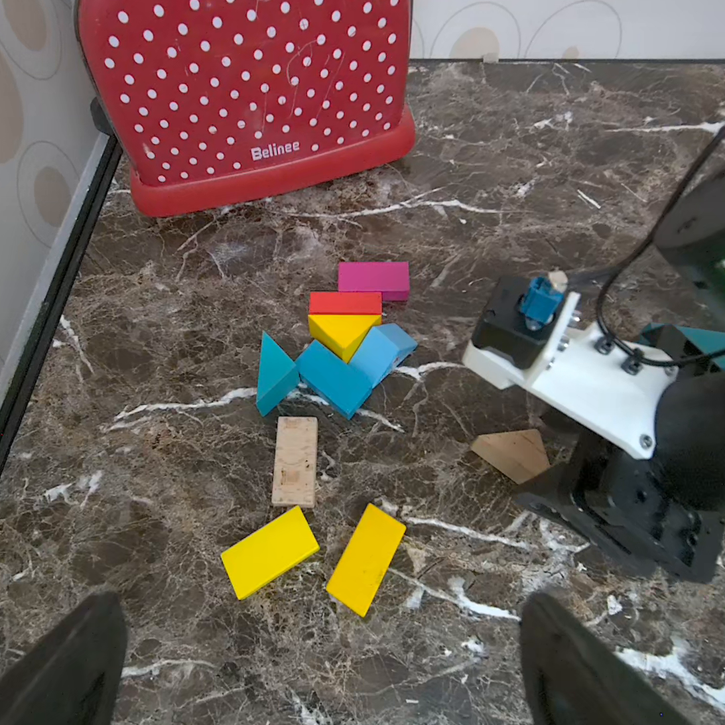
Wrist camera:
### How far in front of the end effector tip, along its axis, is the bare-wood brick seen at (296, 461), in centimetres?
Estimated 19.4 centimetres.

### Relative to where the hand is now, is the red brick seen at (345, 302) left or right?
Hmm, right.

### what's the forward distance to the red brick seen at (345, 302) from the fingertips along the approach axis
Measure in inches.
Around 11.4 inches to go.

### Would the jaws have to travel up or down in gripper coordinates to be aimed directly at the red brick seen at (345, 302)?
For pointing at the red brick seen at (345, 302), the required vertical shift in gripper coordinates is down.

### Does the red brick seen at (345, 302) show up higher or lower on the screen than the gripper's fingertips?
In the frame, the red brick seen at (345, 302) appears higher than the gripper's fingertips.

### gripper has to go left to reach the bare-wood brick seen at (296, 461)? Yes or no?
yes

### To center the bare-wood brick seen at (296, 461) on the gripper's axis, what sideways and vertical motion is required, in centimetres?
It's 1.4 centimetres to the left and 11.3 centimetres down.

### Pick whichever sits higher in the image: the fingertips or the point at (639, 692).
In the image, the fingertips appear higher than the point at (639, 692).

